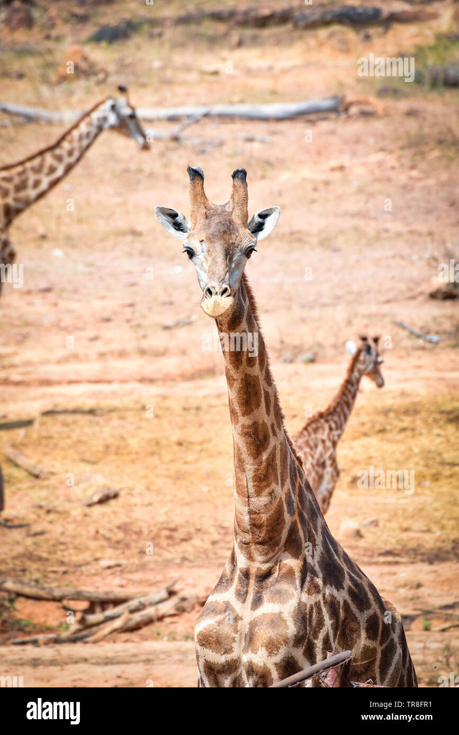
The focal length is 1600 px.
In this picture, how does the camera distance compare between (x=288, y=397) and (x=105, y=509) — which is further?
(x=288, y=397)

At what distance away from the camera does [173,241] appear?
3578cm

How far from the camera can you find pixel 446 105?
143ft

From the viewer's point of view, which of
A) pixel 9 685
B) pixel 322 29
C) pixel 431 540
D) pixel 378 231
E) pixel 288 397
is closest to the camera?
pixel 9 685

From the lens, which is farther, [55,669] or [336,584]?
[55,669]

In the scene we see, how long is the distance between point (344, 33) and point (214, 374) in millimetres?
28577

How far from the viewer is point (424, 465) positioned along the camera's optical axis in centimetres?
2053

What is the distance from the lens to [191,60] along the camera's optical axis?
51.5 metres

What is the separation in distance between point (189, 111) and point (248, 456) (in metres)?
34.7

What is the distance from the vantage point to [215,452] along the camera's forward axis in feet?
71.1

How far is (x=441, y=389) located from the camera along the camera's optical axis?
23656 mm

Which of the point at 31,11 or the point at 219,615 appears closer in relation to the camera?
the point at 219,615

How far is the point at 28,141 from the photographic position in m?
41.8

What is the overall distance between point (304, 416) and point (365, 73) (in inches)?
1049

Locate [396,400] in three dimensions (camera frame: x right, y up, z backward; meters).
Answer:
(2.45, -0.48, -23.42)

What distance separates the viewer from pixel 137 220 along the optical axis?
3712 cm

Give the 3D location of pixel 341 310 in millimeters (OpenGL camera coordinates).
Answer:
(2011, 1020, -28594)

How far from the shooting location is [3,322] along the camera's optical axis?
29.8m

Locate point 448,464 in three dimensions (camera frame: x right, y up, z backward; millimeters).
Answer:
(2829, -1247, -20594)

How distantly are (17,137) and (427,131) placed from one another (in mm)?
10731

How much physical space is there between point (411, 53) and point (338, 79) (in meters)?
3.19

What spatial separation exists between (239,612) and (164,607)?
6.92m

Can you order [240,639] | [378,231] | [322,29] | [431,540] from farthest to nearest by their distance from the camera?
1. [322,29]
2. [378,231]
3. [431,540]
4. [240,639]
